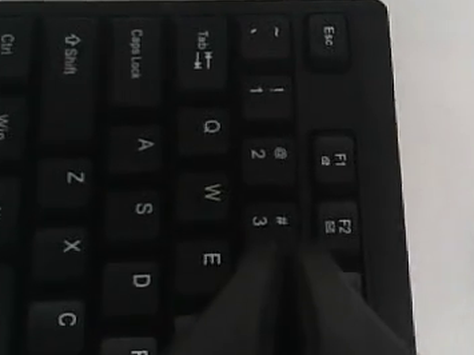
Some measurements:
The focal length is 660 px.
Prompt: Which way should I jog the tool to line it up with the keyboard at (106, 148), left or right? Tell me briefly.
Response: Going by the photo, left.

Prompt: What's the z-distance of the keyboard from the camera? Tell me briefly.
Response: Approximately 18.7 centimetres.

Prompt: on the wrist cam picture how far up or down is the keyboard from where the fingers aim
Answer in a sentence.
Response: Moving 0.6 centimetres up aligns it.

